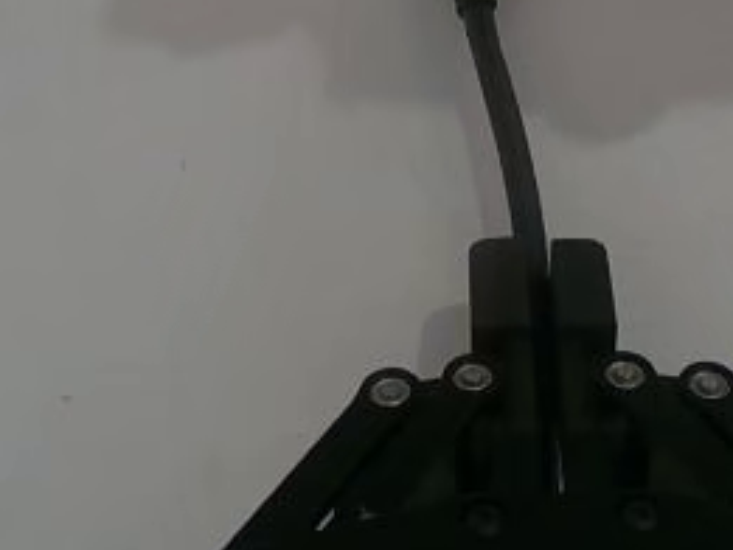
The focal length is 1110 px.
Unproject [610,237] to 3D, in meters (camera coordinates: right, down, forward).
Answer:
(0.039, -0.006, 0.174)

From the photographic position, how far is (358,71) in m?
0.19

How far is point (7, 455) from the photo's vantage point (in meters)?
0.18

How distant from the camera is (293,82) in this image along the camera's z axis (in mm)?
191

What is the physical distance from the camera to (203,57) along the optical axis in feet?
0.64

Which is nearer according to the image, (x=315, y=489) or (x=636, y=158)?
(x=315, y=489)

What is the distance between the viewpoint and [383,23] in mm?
192

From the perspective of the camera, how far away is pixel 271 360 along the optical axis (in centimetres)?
17.8

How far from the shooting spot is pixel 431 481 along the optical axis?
13.6cm

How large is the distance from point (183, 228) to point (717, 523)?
10.6cm

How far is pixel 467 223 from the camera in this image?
0.18 metres

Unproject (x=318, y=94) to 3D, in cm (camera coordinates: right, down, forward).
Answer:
(-0.8, -3.1, 19.0)

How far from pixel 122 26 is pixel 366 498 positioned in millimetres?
106

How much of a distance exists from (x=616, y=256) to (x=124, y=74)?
0.299 ft

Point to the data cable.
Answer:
(506,85)
